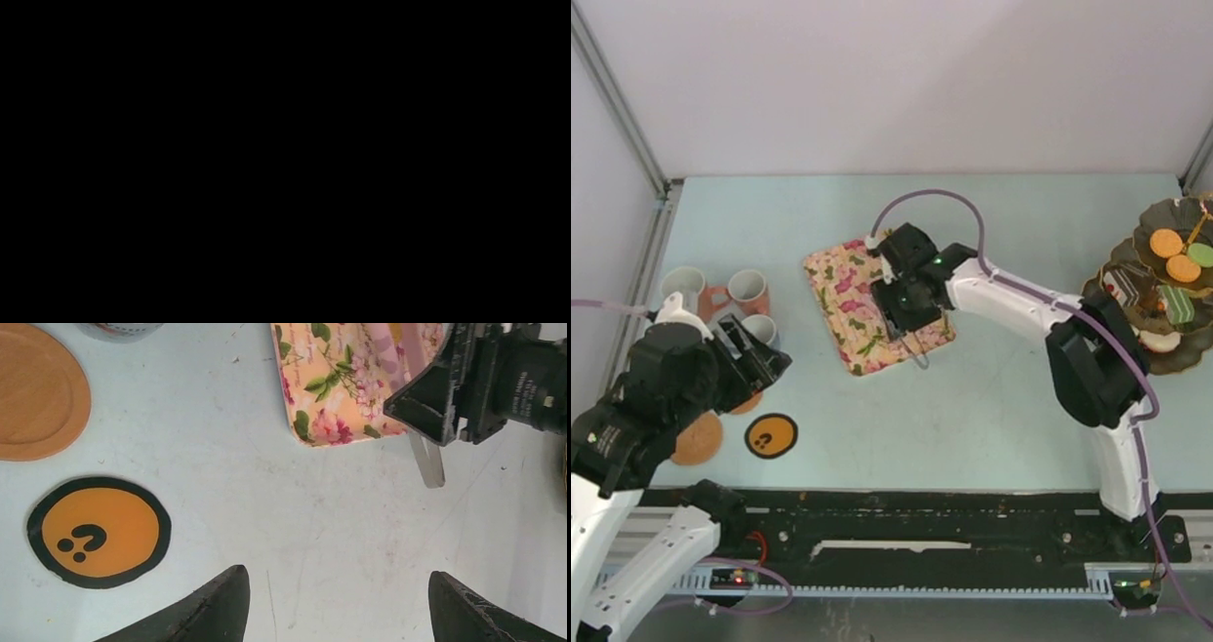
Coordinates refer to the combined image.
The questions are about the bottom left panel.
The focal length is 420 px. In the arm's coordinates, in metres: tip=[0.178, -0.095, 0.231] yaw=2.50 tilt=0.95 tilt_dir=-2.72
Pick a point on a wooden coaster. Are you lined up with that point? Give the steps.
Wooden coaster: at (4, 384)
Spot straight below the gripper: (178, 530)
Error right in the picture: about -0.105 m
Error up in the picture: about 0.099 m
Picture right, in the arm's axes = (cos(yaw), sin(yaw)) = (cos(2.50), sin(2.50)) = (-0.801, 0.598)
Picture up, in the arm's axes = (-sin(yaw), cos(yaw)) = (-0.598, -0.801)
Move = error right * picture right + error up * picture up = -0.105 * (-0.801, 0.598) + 0.099 * (-0.598, -0.801) = (0.025, -0.142) m
New position = tip + move = (0.178, -0.095) + (0.025, -0.142) = (0.203, -0.237) m
Distance to move = sqrt(0.025^2 + (-0.142)^2) = 0.144 m
Lined up (within 0.02 m)? 0.144 >= 0.02, so no
